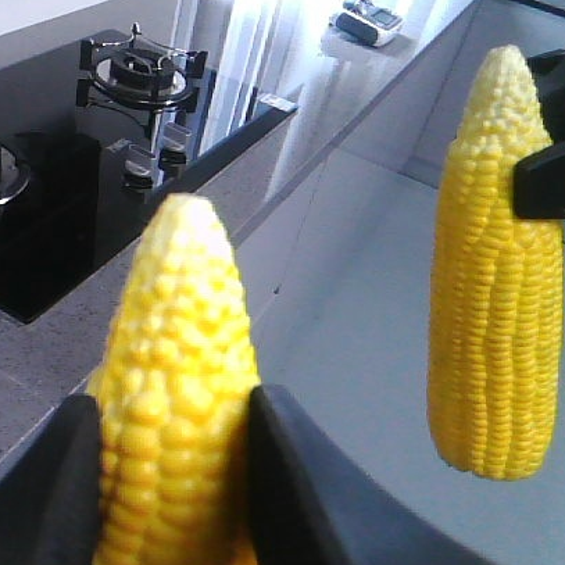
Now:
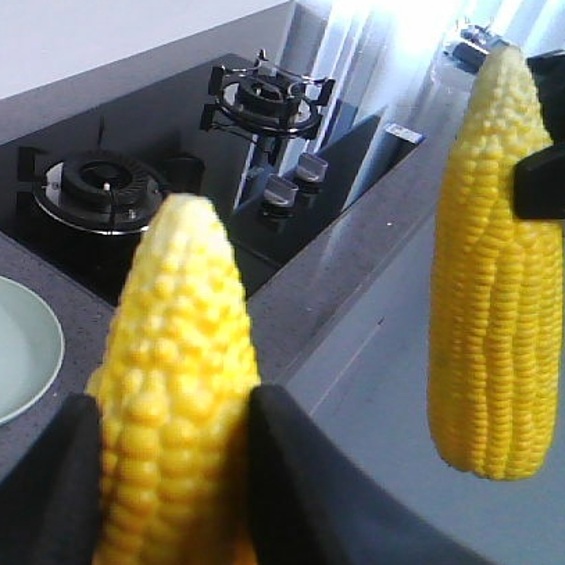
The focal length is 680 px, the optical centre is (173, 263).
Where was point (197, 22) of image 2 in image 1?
[78, 0]
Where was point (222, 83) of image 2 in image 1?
[94, 58]
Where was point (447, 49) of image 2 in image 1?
[331, 20]
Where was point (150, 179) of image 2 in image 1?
[6, 154]
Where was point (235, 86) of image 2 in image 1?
[108, 61]
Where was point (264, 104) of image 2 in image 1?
[136, 78]
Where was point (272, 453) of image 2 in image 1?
on the gripper
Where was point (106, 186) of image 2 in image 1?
out of view
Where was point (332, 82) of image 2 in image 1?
[204, 54]
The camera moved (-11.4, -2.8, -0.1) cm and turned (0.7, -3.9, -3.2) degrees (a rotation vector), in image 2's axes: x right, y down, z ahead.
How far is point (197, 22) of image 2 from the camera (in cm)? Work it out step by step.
Same point in image 1: (78, 0)
Lens distortion: small
Without the rotation = (78, 0) rotated by (-0.7, 3.9, 3.2) degrees = (140, 8)
Disparity in x = 140 - 197 = -57 px
Pixels from centre = 140 - 173 = -33 px
Depth = (focal length * move right - pixels from centre * move ahead) / disparity = (680 * (-11.4) - (-33) * (-0.1)) / (-57) = (-7752 - 3.3) / (-57) = -7755.3 / (-57) = 136.1 cm
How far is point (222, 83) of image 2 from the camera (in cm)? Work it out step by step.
Same point in image 1: (94, 58)
Lens distortion: small
Without the rotation = (94, 58) rotated by (-0.7, 3.9, 3.2) degrees = (152, 65)
Disparity in x = 152 - 222 = -70 px
Pixels from centre = 152 - 173 = -21 px
Depth = (focal length * move right - pixels from centre * move ahead) / disparity = (680 * (-11.4) - (-21) * (-0.1)) / (-70) = (-7752 - 2.1) / (-70) = -7754.1 / (-70) = 110.8 cm
